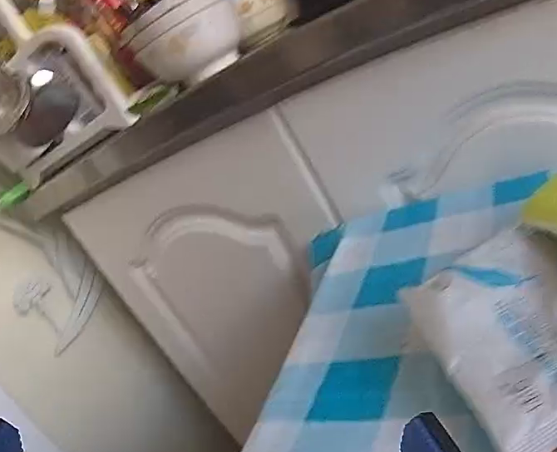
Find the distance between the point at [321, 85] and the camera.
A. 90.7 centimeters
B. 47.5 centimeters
B. 47.5 centimeters
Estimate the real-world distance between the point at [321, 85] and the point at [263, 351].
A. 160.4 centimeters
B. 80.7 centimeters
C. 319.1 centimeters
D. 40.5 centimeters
D. 40.5 centimeters
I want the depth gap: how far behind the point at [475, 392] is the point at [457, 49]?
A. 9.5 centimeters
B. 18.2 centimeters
B. 18.2 centimeters
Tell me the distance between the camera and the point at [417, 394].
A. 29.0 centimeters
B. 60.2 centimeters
A. 29.0 centimeters
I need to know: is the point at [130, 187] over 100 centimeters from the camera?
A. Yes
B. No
B. No
